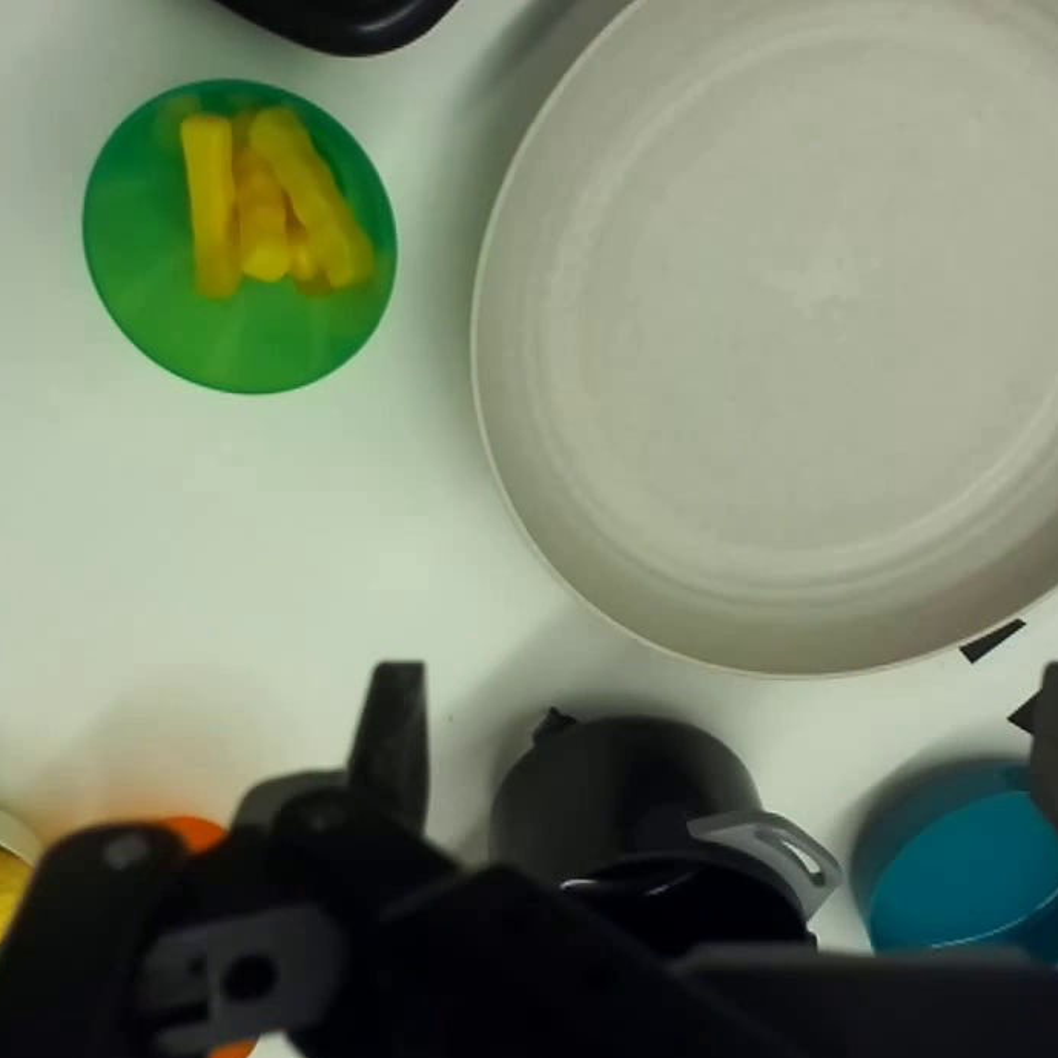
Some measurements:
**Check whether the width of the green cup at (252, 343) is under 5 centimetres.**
No.

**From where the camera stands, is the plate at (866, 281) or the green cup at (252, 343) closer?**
The green cup.

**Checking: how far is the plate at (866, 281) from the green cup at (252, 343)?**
Approximately 0.204 metres.

